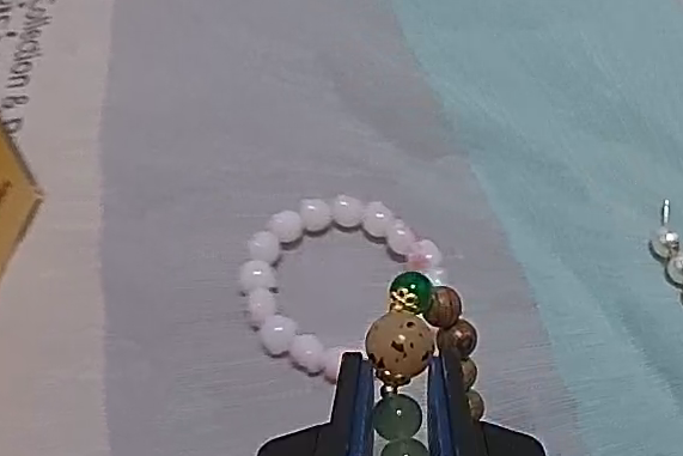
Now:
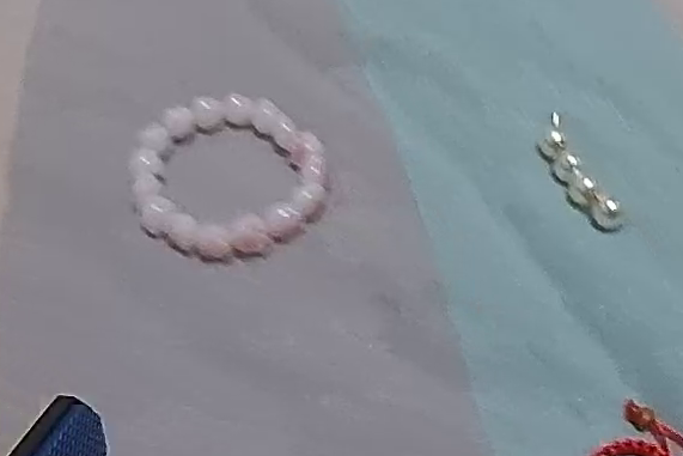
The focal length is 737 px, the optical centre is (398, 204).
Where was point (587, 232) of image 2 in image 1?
out of view
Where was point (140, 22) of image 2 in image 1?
[221, 101]
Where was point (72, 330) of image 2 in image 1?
out of view
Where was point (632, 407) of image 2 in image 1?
out of view
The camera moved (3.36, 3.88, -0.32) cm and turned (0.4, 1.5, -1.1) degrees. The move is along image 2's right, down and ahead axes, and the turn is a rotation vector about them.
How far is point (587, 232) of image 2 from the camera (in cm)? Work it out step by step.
Match in image 1: out of view, so can't triangulate
Depth by eye ≈ 24.0 cm
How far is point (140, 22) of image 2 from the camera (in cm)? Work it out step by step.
Match in image 1: (221, 101)
Lens distortion: too large to triangulate
Depth by eye ≈ 31.6 cm
